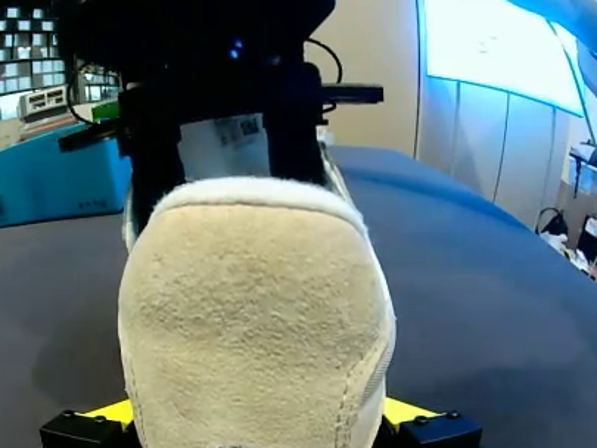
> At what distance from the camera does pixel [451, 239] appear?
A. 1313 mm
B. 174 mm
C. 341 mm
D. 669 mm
C
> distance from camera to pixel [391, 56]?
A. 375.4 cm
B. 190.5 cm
B
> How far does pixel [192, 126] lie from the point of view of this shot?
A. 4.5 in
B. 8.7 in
A
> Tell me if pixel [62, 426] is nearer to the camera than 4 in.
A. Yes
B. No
A
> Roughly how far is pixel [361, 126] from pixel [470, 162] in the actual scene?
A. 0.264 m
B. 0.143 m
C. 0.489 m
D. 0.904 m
D
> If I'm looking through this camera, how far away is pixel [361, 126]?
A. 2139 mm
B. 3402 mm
A
